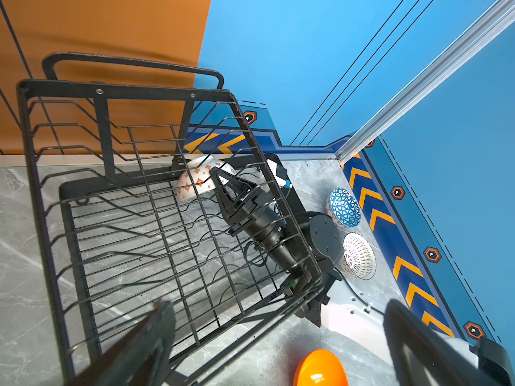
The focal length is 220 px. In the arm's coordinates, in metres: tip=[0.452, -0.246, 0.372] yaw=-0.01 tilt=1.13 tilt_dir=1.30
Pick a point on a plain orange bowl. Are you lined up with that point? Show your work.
Plain orange bowl: at (320, 370)
Where the gripper would land if lowered straight down: (171, 339)
Gap right in the picture ≈ 0.267 m
Gap up in the picture ≈ -0.046 m
Picture right, in the arm's axes = (cos(yaw), sin(yaw)) = (cos(-0.01), sin(-0.01)) = (1.000, -0.010)
Picture up, in the arm's axes = (-sin(yaw), cos(yaw)) = (0.010, 1.000)
Move = gap right × picture right + gap up × picture up = 0.267 × (1.000, -0.010) + (-0.046) × (0.010, 1.000) = (0.267, -0.049) m
New position = tip + move = (0.452, -0.246) + (0.267, -0.049) = (0.719, -0.295) m
Distance to move = √(0.267² + (-0.049)²) = 0.271 m
Lined up (within 0.02 m)? 0.271 ≥ 0.02, so no
